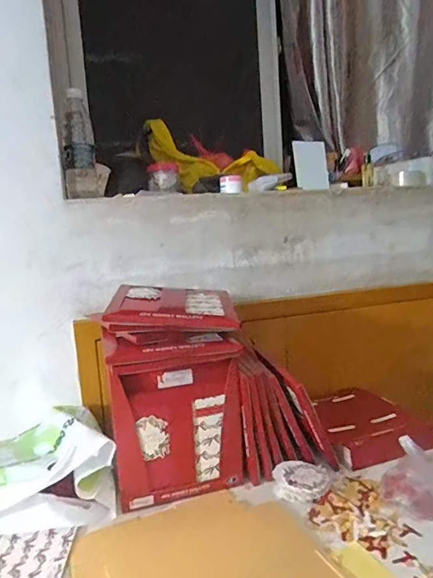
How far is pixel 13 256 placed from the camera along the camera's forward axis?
83.0 centimetres

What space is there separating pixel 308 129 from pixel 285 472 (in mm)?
1347

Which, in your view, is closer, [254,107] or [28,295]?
[28,295]

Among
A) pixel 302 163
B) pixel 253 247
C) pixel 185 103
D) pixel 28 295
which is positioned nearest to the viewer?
pixel 28 295

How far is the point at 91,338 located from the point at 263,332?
425 mm

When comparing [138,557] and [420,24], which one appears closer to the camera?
[138,557]

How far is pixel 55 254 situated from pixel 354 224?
692 millimetres

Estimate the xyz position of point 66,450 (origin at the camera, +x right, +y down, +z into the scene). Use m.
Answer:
(-0.237, 0.255, 0.679)

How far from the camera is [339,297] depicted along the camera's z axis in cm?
105.4

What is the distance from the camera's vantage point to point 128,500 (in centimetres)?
68.2

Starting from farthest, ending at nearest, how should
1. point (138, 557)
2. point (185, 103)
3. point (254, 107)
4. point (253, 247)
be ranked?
point (185, 103), point (254, 107), point (253, 247), point (138, 557)

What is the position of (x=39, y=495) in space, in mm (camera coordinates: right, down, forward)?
(-262, 306, 638)

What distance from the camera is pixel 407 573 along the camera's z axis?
53.6cm

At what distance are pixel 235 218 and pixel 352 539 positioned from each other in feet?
2.125

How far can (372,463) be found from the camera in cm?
75.3

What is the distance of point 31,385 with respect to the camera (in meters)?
0.888

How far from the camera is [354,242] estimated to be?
1042mm

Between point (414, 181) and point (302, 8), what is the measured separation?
797 mm

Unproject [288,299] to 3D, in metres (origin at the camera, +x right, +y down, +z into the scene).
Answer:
(0.174, 0.024, 1.029)

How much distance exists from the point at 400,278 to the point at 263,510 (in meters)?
0.700

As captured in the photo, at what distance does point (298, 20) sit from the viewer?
154.1 cm

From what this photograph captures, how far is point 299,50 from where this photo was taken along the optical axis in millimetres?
1567

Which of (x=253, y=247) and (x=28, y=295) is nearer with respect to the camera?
(x=28, y=295)
